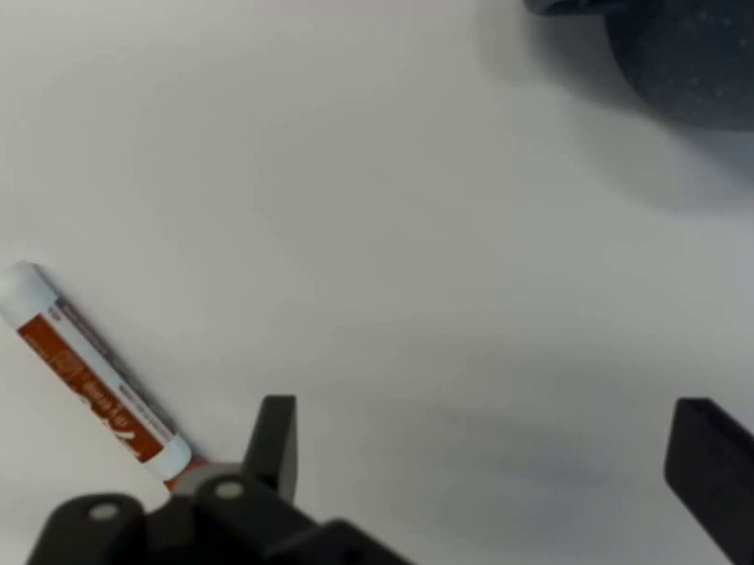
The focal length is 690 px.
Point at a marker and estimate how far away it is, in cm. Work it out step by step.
Pixel: (94, 373)
Opposite edges: (75, 393), (115, 356)
Apparent size = sqrt((115 - 75)**2 + (393 - 356)**2) = 54 px
True size ~ 1.9 cm
Distance = focal length * true size / apparent size = 690 * 1.9 / 54 = 24.3 cm
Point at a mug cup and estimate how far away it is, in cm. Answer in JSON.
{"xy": [724, 70], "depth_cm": 17.8}
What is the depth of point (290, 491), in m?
0.146
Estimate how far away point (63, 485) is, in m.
0.273
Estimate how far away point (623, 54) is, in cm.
22.6
